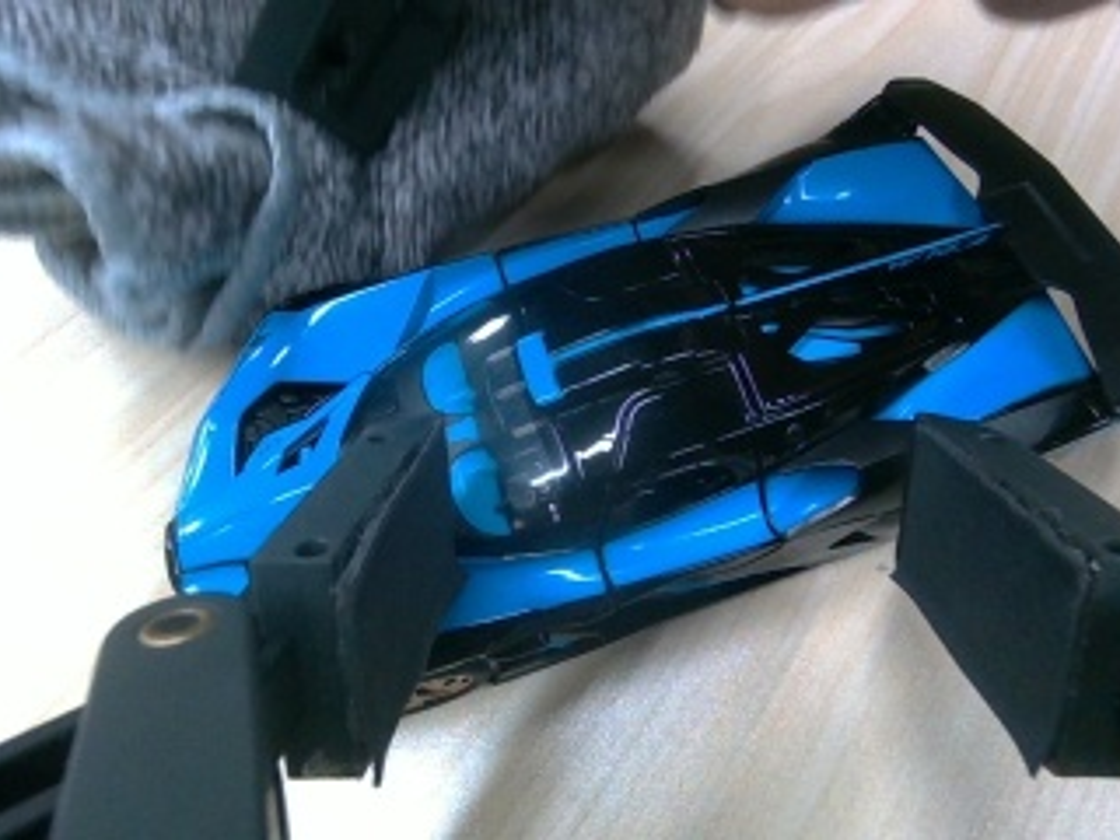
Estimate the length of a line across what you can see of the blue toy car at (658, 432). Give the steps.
Physical span ~ 6.4 cm
Edges: (584, 231), (718, 595)
Apparent span = sqrt((718 - 584)**2 + (595 - 231)**2) = 388 px
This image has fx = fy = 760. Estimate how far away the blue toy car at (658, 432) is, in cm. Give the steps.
Distance = focal length * physical span / apparent span = 760 * 6.4 / 388 = 12.5 cm
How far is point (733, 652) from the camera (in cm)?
12.2
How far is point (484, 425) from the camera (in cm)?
10.3
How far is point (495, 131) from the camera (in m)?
0.130
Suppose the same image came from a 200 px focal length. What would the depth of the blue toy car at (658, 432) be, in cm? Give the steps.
Distance = focal length * physical span / apparent span = 200 * 6.4 / 388 = 3.3 cm
